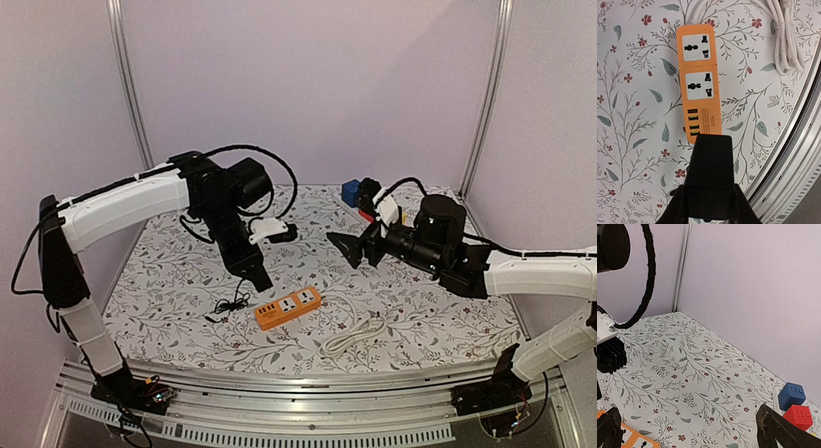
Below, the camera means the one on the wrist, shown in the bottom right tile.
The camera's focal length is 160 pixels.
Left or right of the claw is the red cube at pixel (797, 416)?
right
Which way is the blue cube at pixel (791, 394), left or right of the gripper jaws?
right
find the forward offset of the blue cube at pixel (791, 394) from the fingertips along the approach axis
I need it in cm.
17.8
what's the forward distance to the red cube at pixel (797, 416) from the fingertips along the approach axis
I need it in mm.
109
